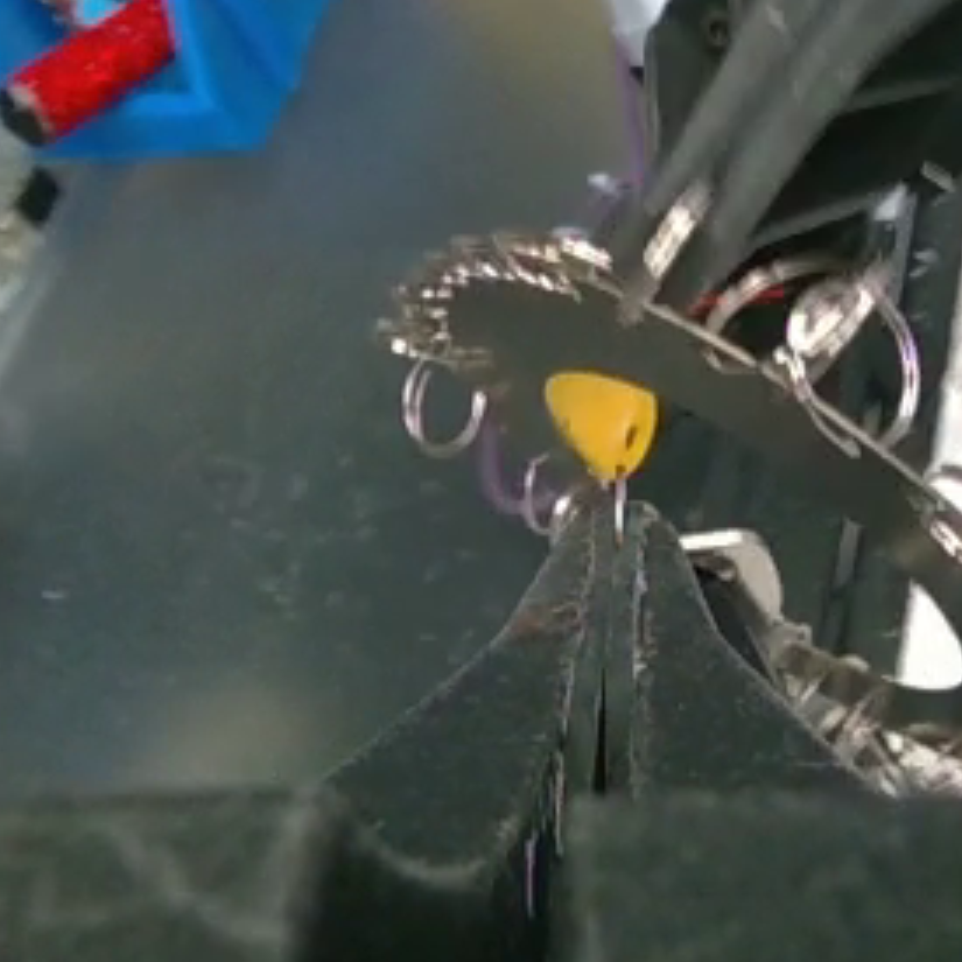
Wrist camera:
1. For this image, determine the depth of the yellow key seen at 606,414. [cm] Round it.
19 centimetres
